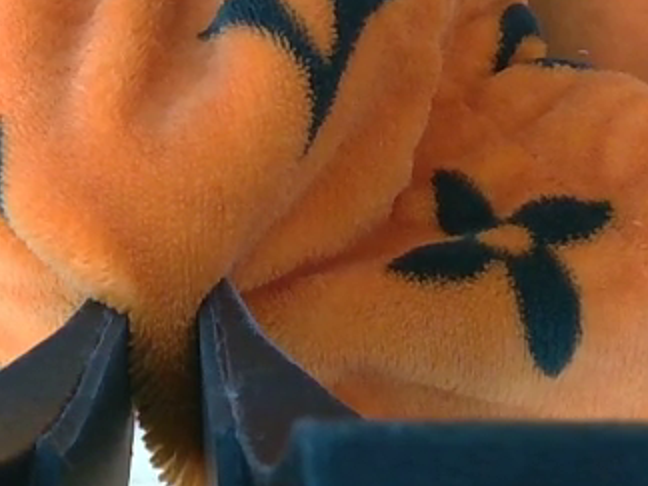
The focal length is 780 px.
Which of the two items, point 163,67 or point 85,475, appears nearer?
point 85,475

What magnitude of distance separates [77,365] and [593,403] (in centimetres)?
11.2

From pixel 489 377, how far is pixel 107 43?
0.098 metres

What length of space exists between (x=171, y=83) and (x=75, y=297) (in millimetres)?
42

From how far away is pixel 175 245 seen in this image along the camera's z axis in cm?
12.4

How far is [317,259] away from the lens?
164 mm

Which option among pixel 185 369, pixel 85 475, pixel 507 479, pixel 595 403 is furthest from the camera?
pixel 595 403

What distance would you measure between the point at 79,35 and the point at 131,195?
0.038 m

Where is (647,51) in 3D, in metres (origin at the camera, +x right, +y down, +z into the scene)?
(0.105, -0.064, 0.271)

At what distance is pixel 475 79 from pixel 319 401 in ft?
0.529

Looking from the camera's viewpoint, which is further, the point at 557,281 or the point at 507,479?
the point at 557,281

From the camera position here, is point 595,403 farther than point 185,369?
Yes

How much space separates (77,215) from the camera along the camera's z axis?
0.394 feet

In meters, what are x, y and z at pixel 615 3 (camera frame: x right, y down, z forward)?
(0.097, -0.081, 0.274)

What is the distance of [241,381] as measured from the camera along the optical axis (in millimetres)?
92

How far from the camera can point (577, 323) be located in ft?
0.542

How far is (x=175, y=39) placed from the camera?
0.144m

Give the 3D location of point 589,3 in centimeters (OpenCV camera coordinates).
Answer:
(9.0, -8.3, 27.7)

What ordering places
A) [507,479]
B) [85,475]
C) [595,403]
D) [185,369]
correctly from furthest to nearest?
[595,403] > [185,369] > [85,475] > [507,479]

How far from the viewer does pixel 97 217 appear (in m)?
0.120

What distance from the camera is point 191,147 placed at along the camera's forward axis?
0.421ft

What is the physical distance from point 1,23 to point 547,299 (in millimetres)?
120

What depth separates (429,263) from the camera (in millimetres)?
167
